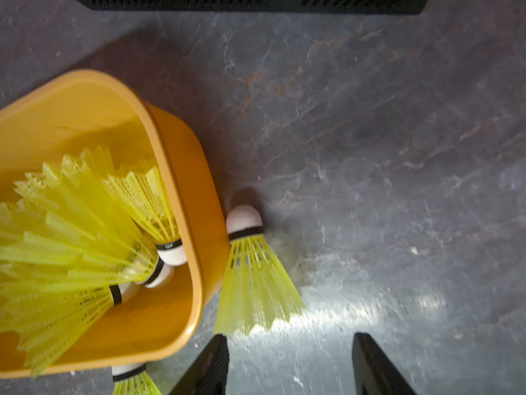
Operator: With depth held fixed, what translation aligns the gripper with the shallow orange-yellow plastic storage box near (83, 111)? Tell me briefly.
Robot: About 140 millimetres to the left and 71 millimetres up.
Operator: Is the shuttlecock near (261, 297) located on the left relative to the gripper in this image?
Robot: Yep
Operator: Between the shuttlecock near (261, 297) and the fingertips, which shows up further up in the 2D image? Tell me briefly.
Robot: The shuttlecock near (261, 297) is further up in the 2D image.
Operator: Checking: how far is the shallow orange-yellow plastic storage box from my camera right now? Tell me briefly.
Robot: About 163 millimetres.
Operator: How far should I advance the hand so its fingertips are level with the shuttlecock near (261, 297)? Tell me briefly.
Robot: 50 millimetres or so.
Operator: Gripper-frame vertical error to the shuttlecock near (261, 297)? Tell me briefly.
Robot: Go 24 millimetres down.
